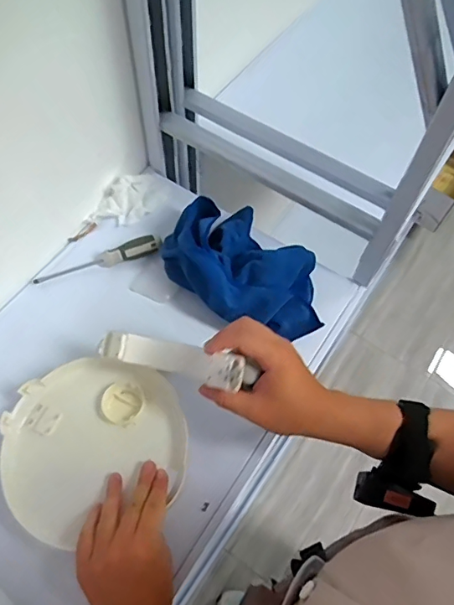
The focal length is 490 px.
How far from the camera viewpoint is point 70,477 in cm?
54.2

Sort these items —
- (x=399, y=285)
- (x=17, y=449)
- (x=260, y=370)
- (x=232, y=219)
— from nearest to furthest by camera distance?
(x=260, y=370), (x=17, y=449), (x=232, y=219), (x=399, y=285)

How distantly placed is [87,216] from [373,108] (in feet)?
1.42

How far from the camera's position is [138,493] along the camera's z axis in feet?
1.65

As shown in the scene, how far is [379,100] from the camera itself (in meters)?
0.58

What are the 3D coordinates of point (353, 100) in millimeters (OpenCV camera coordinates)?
(157, -250, 602)

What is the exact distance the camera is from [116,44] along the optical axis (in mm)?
620

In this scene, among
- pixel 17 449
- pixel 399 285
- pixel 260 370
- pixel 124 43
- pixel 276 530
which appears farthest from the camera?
pixel 399 285

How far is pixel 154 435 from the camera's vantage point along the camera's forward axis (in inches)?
21.94

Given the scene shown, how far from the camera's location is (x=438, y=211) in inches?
68.72

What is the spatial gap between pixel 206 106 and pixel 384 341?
52.34 inches

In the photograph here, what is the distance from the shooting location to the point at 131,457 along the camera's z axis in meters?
0.55

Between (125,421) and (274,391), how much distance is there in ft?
0.67

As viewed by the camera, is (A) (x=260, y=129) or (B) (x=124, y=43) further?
(A) (x=260, y=129)

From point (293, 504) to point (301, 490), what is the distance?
0.166 ft

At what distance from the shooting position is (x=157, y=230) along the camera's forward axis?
73.8cm

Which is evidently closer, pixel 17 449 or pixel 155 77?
pixel 17 449

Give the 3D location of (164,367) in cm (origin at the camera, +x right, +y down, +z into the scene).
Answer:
(-6.9, 7.2, 54.1)

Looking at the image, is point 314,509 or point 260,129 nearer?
point 260,129

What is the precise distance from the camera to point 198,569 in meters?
1.39

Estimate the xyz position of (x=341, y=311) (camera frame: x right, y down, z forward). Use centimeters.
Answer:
(17.2, 1.3, 73.2)

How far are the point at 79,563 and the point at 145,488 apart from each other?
3.52 inches

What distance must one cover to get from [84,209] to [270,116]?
1.020ft
